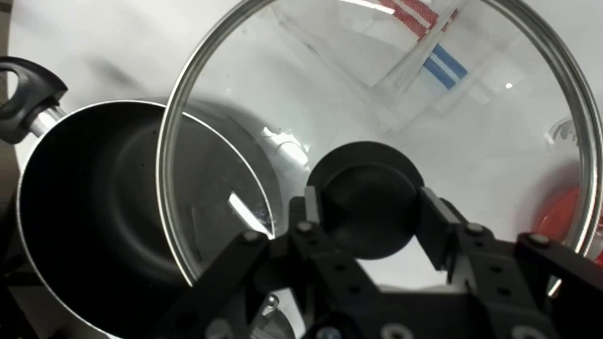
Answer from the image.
Q1. Do you think the point at (375, 295) or the point at (462, 108) is closer to the camera? Use a full sentence.
A1. From the camera's viewpoint, the closer of the point at (375, 295) and the point at (462, 108) is the point at (375, 295).

Q2. Do you think the point at (472, 100) or the point at (360, 167) is closer to the camera? Use a full sentence.
A2. From the camera's viewpoint, the closer of the point at (472, 100) and the point at (360, 167) is the point at (360, 167).

Q3. Give the depth of the point at (421, 80) relative to the camera. Use a full sentence.
A3. Judging by eye, the point at (421, 80) is 355 millimetres from the camera.

Q4. Check: the point at (493, 126) nearer than 780 millimetres to camera? Yes or no?
A4. yes

